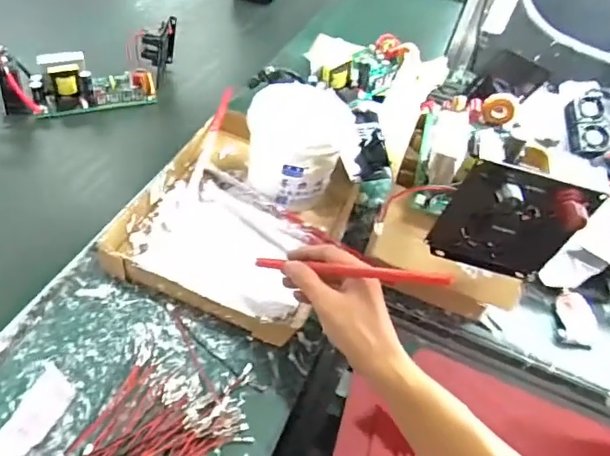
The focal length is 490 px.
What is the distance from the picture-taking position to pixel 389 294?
58.3cm

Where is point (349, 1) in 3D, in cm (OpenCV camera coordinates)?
(9.8, -52.6, 116.8)

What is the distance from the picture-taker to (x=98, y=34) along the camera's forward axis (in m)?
1.638

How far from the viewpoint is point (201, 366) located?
473 millimetres

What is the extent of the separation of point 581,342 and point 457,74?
0.572m

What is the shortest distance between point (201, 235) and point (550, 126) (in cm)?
56.0

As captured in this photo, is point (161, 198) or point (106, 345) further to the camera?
point (161, 198)

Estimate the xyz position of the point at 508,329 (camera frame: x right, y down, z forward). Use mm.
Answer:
(238, 122, 619)

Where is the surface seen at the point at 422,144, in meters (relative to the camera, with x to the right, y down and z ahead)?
(0.124, -0.090, 0.552)

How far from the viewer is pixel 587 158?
737 mm

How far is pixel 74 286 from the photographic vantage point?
505mm

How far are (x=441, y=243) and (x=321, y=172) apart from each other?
22.3cm

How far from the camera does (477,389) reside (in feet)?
3.542

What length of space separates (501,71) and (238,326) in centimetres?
51.2

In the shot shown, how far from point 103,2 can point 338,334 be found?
1.652m

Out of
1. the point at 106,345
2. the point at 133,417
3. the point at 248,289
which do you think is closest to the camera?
the point at 133,417

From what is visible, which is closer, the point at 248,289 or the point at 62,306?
the point at 62,306

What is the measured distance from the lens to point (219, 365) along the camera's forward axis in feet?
1.568

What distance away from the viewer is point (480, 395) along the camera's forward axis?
3.532 feet

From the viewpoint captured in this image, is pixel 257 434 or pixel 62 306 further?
pixel 62 306

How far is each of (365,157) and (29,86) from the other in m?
0.513

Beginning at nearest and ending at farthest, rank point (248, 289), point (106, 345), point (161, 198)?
point (106, 345) → point (248, 289) → point (161, 198)

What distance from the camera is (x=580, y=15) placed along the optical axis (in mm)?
977
